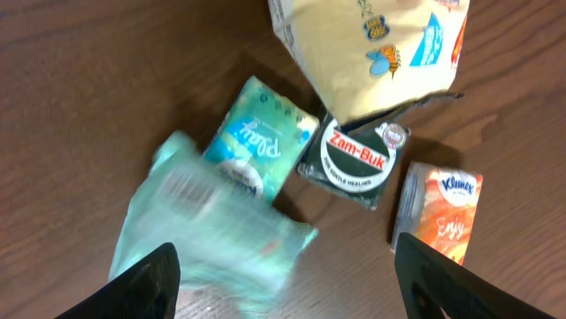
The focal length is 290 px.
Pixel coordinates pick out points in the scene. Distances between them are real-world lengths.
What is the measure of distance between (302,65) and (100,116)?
132 mm

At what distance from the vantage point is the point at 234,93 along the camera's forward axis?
0.198 meters

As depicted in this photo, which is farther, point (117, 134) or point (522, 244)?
point (522, 244)

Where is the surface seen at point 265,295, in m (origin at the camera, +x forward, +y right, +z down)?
(0.191, -0.010, 0.092)

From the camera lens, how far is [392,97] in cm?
15.4

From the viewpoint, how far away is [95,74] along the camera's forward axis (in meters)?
0.180

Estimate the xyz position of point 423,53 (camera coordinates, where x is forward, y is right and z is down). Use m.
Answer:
(0.148, 0.074, -0.054)

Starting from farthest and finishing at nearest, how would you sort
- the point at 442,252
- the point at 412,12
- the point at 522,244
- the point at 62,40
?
the point at 522,244, the point at 442,252, the point at 62,40, the point at 412,12

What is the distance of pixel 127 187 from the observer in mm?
190

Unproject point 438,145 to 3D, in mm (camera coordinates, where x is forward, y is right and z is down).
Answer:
(233, 129, -10)

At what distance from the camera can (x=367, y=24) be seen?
5.76 inches

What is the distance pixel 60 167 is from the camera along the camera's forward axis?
18.1cm

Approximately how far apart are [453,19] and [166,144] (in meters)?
0.178

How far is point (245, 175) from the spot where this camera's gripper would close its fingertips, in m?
0.085

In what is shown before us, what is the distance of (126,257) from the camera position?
0.163 metres

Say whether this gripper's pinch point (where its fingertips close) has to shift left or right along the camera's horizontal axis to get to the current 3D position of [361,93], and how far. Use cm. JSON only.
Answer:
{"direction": "right", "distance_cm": 4.1}

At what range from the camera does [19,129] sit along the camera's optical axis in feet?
0.573

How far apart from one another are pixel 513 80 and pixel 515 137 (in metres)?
0.049

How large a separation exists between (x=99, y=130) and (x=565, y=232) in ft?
1.321

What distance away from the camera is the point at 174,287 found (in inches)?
3.33

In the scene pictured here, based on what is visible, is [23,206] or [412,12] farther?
[23,206]

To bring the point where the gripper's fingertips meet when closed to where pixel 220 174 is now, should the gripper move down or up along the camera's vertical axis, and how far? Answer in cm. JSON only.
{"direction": "up", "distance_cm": 2.6}

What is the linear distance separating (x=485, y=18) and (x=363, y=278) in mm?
234

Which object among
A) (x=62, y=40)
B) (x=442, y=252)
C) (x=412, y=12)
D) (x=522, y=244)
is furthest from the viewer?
(x=522, y=244)

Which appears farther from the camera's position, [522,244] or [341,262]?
[522,244]

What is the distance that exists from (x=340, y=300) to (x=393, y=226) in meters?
0.073

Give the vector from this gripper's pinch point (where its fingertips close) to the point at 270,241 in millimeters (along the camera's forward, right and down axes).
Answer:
(80, -6, 16)
